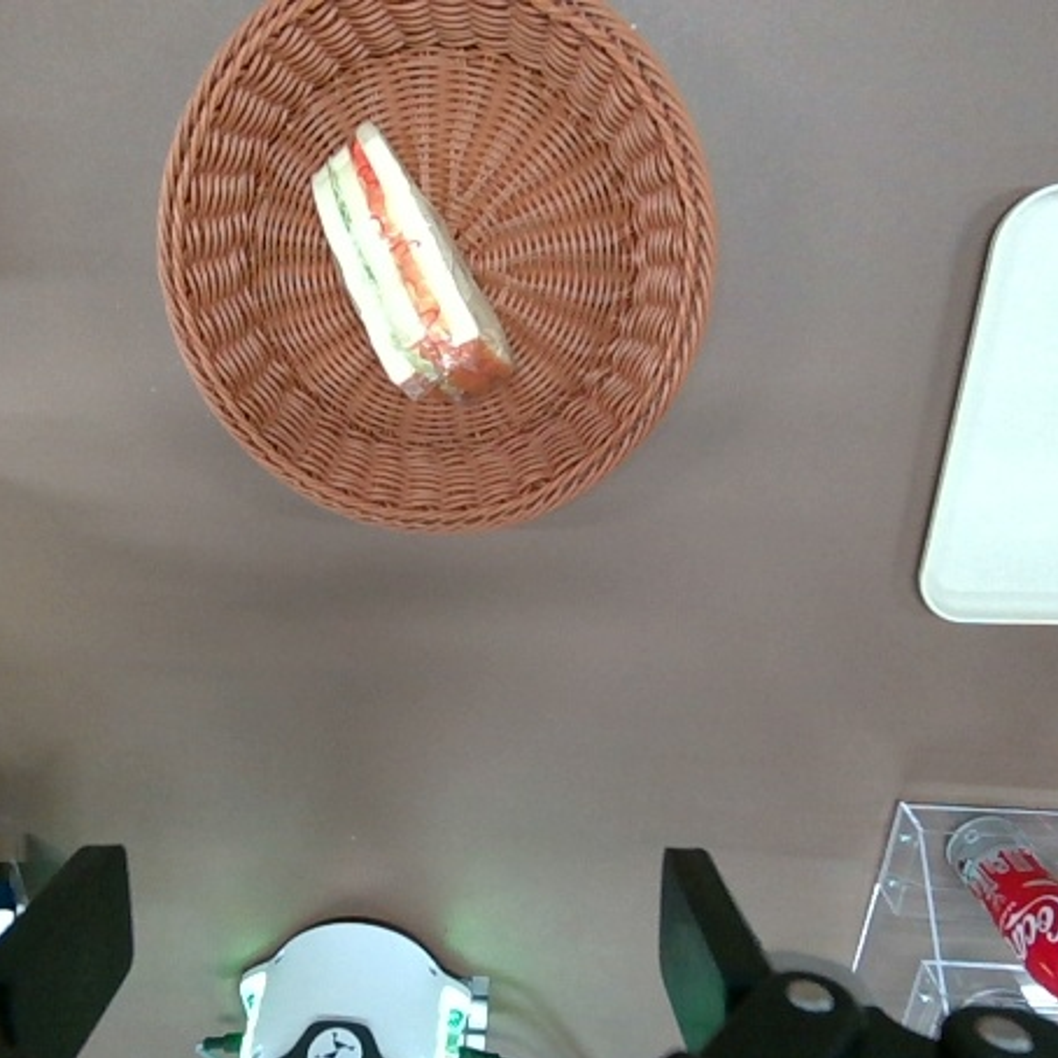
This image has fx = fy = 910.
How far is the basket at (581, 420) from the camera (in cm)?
47.9
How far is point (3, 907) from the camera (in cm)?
65.2
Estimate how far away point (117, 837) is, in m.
0.697
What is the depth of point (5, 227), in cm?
52.6
